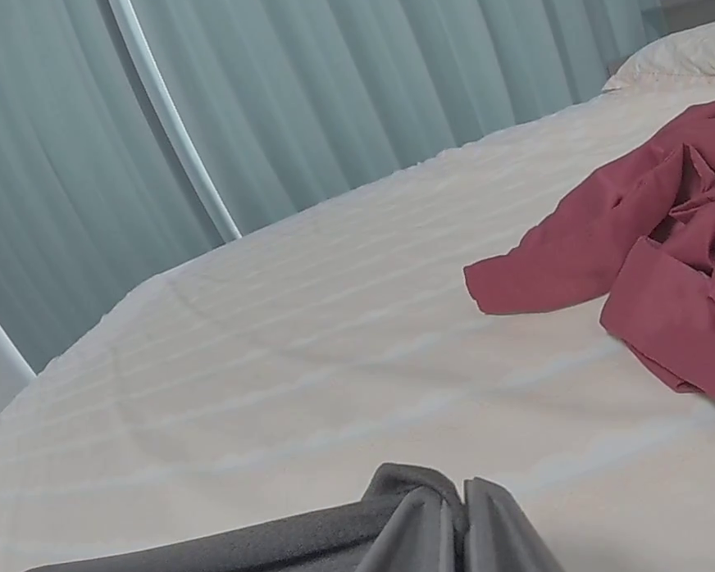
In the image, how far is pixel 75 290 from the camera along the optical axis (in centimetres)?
180.3

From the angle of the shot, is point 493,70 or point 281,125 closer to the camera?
point 493,70

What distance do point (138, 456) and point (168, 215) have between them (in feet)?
4.42

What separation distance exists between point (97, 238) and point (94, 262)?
0.12 meters

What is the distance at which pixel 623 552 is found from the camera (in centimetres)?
13.2

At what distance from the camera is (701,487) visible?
133 millimetres

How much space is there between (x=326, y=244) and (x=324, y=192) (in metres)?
0.76

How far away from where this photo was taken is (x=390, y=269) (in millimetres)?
506

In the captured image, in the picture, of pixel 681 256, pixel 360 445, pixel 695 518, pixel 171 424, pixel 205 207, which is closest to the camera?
pixel 695 518

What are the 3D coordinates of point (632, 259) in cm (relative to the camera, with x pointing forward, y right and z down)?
(21.7, 16.1, -1.5)

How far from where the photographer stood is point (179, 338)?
0.66 m

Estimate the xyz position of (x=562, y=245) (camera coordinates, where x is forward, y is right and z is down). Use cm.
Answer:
(26.6, 13.9, -2.7)

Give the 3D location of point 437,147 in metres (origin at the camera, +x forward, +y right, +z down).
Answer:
(1.334, 0.253, -0.455)

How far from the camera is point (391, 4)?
3.808 ft

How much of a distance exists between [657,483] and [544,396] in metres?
0.09

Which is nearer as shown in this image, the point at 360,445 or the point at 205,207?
the point at 360,445

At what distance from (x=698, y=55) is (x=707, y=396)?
83.0 cm

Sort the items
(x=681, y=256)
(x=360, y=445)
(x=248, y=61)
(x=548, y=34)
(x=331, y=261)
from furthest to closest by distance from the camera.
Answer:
(x=248, y=61)
(x=548, y=34)
(x=331, y=261)
(x=360, y=445)
(x=681, y=256)

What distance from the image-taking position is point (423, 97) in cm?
127.4

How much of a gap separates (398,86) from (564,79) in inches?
21.79

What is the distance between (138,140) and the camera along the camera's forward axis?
1459 millimetres

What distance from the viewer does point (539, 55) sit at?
1168 mm

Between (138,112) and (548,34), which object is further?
(138,112)
